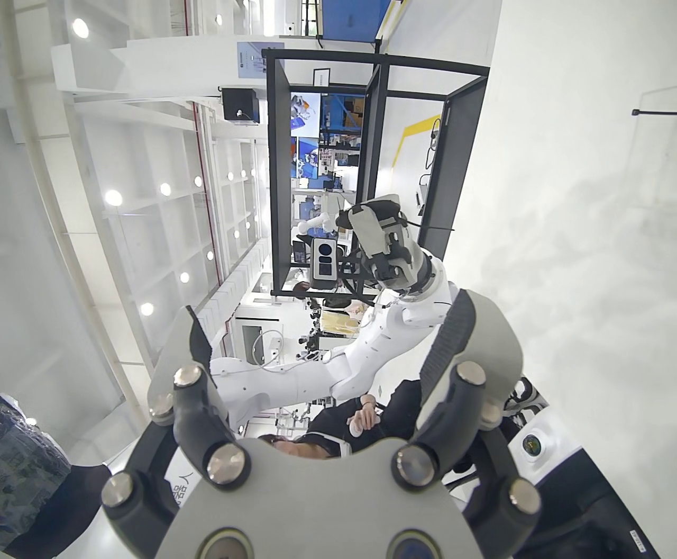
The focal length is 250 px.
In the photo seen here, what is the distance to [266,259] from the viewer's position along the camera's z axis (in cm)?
582.1

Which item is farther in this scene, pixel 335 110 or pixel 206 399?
pixel 335 110

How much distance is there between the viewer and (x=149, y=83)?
2705 millimetres

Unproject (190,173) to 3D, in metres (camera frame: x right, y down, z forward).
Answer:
(-2.185, -1.705, 4.053)

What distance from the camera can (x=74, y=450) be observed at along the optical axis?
2.498m

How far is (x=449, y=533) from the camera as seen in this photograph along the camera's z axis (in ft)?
0.154

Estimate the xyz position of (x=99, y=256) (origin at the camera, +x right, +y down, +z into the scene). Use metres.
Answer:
(-2.318, -0.237, 2.552)

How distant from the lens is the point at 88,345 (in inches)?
105.14

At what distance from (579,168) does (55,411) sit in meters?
3.854

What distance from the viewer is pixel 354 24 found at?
2956mm

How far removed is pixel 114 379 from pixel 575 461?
13.307 ft

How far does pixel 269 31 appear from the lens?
358.2 cm

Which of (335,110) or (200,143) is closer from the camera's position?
(335,110)

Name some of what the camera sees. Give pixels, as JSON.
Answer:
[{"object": "zip tie", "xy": [430, 227]}]

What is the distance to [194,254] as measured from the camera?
13.722 feet

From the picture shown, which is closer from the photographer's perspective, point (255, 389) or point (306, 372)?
point (255, 389)

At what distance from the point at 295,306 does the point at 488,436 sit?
482.0 cm

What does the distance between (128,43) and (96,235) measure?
7.230 feet
